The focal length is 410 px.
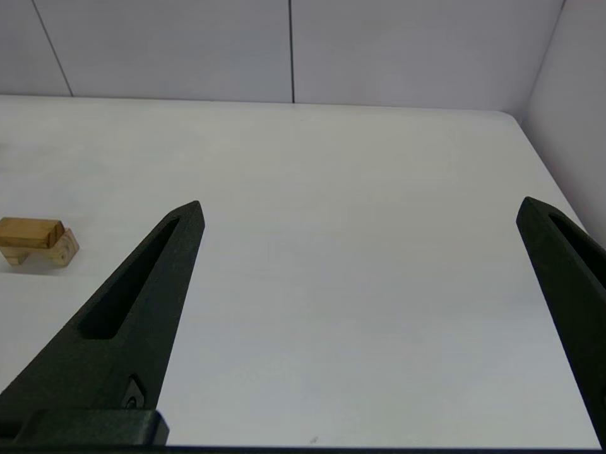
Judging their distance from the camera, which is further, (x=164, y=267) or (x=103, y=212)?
(x=103, y=212)

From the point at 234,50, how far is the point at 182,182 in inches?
9.75

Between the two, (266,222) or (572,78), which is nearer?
(266,222)

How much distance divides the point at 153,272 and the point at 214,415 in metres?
0.241

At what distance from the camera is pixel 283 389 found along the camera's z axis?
310 mm

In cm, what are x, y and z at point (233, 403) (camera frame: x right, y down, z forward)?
(-5.1, 13.1, 30.3)

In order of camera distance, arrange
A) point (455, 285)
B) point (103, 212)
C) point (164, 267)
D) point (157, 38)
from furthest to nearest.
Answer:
point (157, 38) → point (103, 212) → point (455, 285) → point (164, 267)

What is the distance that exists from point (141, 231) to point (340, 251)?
0.218 metres

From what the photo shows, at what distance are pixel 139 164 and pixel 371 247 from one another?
1.100 ft

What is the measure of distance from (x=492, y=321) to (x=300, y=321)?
0.168 m

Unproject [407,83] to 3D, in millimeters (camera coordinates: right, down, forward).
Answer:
(166, -228, 639)

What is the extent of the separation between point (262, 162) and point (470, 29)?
35.8 centimetres

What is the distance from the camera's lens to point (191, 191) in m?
0.507

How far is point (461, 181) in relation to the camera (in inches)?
20.06

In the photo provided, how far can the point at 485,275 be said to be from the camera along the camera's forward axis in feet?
1.281

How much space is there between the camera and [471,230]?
440mm

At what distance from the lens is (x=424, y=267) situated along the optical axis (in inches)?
15.74

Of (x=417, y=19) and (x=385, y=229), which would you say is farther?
(x=417, y=19)

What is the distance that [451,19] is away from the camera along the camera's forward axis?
57.1cm

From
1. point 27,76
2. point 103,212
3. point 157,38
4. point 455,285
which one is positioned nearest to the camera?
point 455,285

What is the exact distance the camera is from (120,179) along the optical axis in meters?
0.529

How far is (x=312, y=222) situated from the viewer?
1.496ft

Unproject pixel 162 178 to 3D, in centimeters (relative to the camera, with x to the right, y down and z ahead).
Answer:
(-17.9, -6.2, 53.0)
